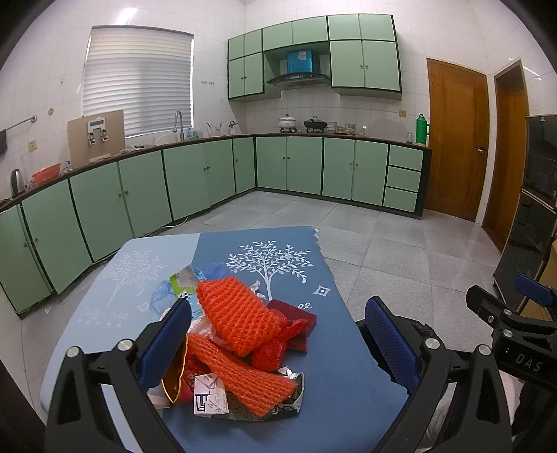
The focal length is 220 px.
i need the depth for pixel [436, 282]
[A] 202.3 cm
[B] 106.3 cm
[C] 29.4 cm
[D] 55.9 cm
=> B
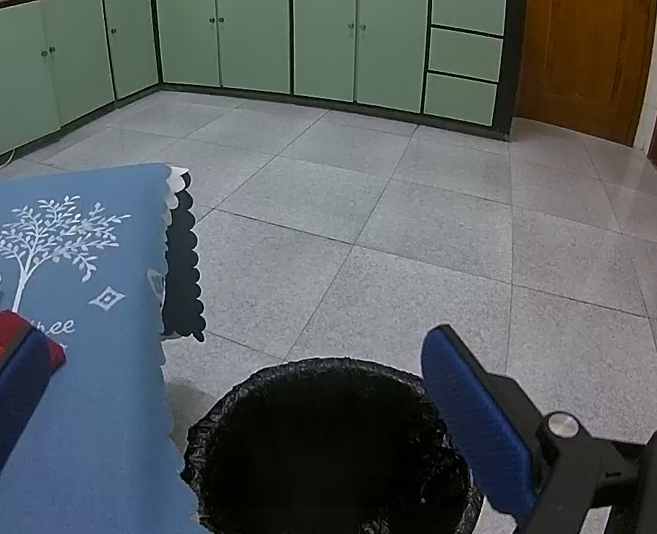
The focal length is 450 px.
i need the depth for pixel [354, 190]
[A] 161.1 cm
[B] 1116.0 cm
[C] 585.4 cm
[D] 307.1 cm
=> A
